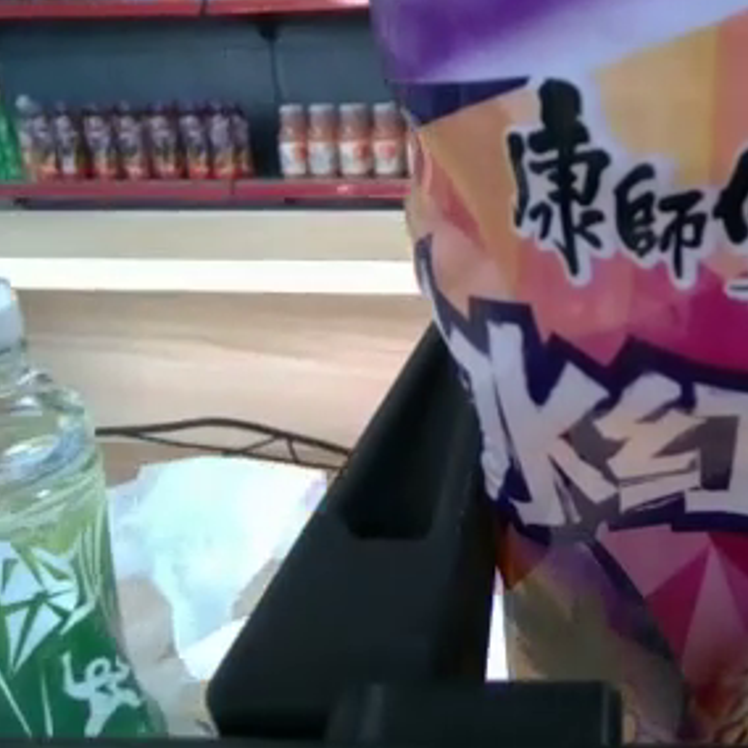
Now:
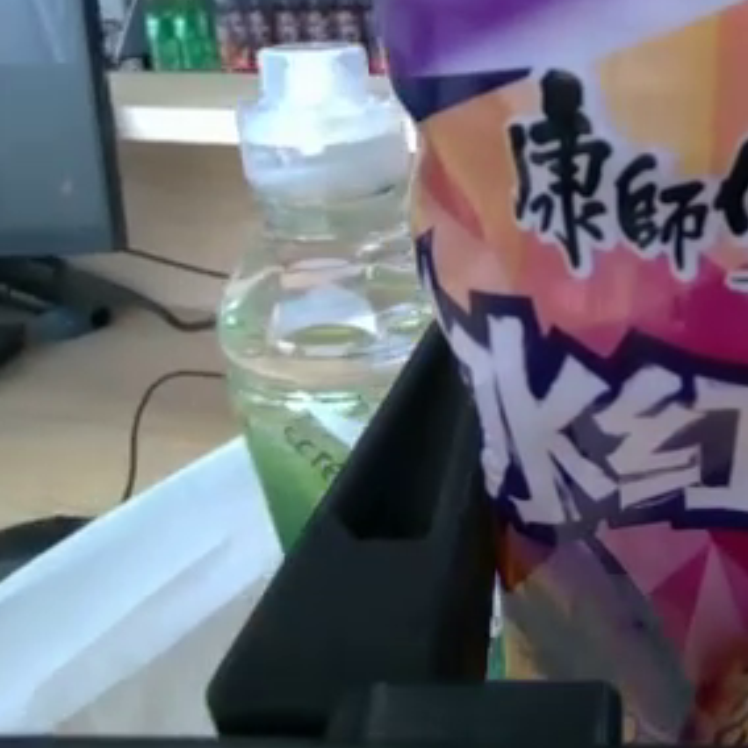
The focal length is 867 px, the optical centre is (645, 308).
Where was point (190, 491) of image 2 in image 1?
out of view
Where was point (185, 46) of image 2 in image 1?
out of view
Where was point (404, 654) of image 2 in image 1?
on the gripper
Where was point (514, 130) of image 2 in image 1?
on the gripper
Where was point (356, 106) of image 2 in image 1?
out of view
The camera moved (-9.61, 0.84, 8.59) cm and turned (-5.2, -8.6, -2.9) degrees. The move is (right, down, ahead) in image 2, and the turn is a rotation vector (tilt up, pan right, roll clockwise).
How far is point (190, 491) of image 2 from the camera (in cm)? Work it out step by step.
Same point in image 1: out of view, so can't triangulate
Depth by eye ≈ 29.0 cm
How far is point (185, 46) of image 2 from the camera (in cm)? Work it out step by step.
Same point in image 1: out of view, so can't triangulate
Depth by eye ≈ 178.4 cm
